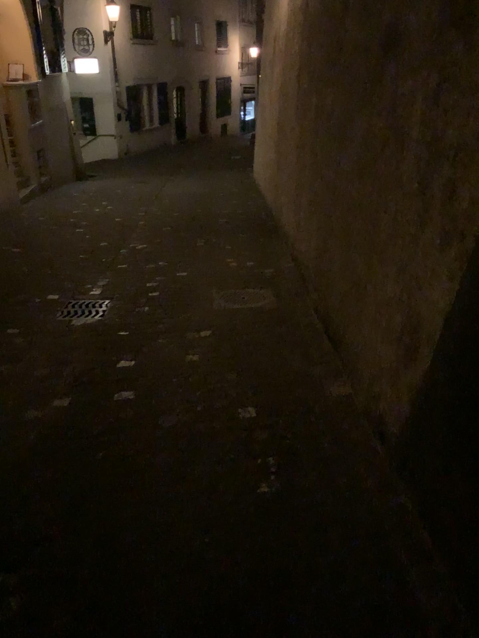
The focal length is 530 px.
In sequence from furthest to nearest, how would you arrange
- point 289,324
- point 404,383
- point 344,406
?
point 289,324 → point 344,406 → point 404,383

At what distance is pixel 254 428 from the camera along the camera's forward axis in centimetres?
248

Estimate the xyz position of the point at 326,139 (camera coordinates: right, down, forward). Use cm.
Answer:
(61, -119, 365)

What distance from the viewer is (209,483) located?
2109 mm

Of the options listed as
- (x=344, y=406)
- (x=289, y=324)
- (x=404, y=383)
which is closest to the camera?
(x=404, y=383)

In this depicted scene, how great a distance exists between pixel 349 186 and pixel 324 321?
1039 millimetres

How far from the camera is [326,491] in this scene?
2.04 meters

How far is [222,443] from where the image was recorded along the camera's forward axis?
2.37 m

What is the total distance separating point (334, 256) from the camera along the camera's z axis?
3.31m

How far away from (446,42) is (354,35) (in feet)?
4.62

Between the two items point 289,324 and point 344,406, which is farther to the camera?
point 289,324

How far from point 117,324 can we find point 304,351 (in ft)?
4.79

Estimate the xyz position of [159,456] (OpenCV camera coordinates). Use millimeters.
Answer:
(-344, 629, 2301)

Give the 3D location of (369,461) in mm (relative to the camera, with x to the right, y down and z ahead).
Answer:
(541, 617, 2182)

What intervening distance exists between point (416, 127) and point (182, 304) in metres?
2.73

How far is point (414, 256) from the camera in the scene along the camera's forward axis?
190 centimetres

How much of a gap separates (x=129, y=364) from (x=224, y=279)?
1917mm

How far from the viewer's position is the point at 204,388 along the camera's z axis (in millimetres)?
2895

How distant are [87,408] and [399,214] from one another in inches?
70.5

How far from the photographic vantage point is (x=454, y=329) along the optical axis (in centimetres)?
158

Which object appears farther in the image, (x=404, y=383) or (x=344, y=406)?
(x=344, y=406)

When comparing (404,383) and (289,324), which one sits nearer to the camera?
(404,383)

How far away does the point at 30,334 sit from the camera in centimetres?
379
